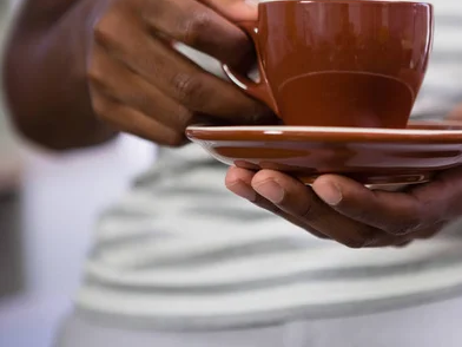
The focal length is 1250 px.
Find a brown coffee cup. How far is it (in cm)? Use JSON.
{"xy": [338, 60], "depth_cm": 65.6}
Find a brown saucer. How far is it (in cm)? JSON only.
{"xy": [349, 150], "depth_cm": 54.0}
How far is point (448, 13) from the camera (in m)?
0.833
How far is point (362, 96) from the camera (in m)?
0.663
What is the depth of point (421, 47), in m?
0.675
